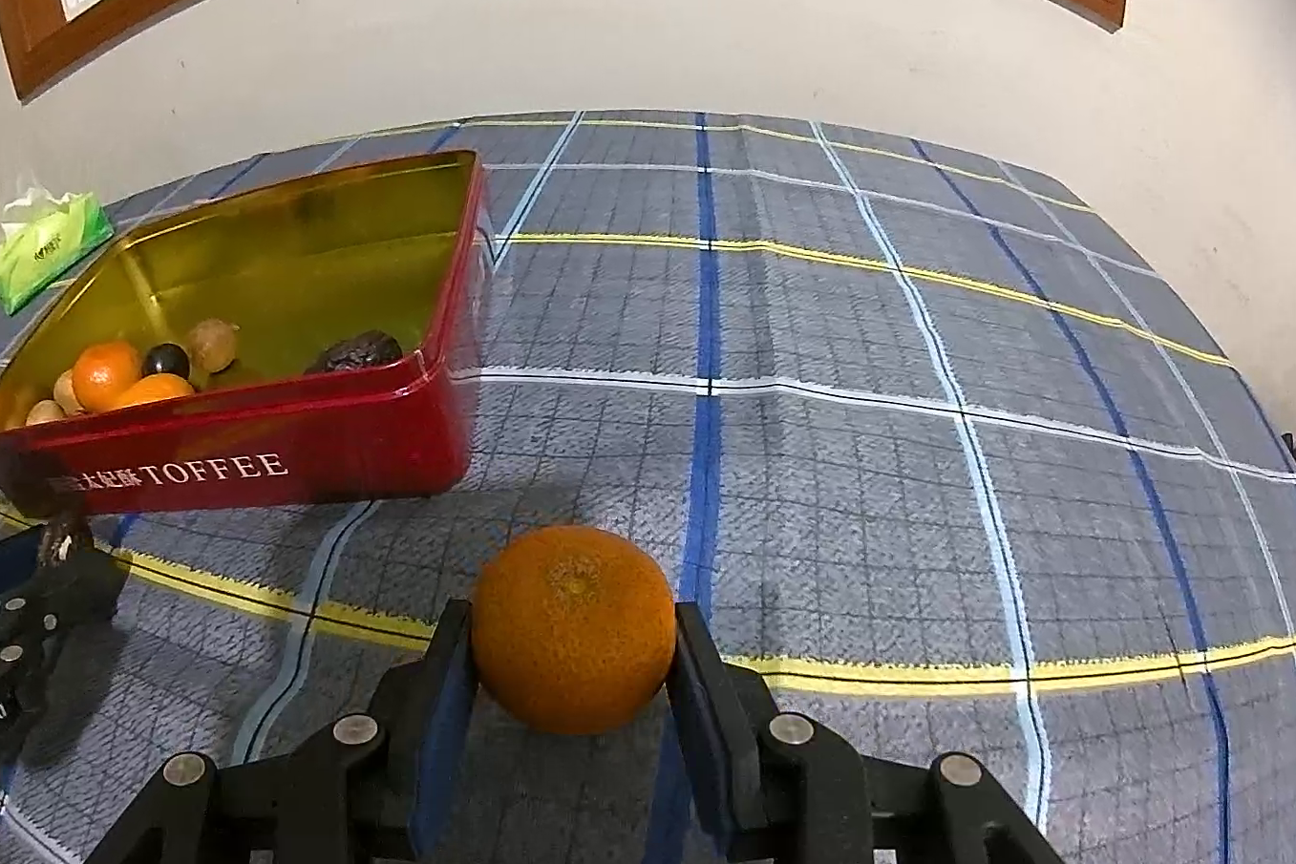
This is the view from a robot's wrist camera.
Under the convention that brightness falls off with distance from the lens in a depth image, which object shows up more dimly, the orange near (571,610) or the dark round fruit near (168,360)?
=> the dark round fruit
If the picture were reflected across its vertical centre line, is the dark round fruit near (168,360) then to the left or right of the orange near (571,610)?
=> right
If the two objects switched spots, which would shift right in the camera's view, the orange near (571,610) or the dark round fruit near (168,360)?
=> the dark round fruit
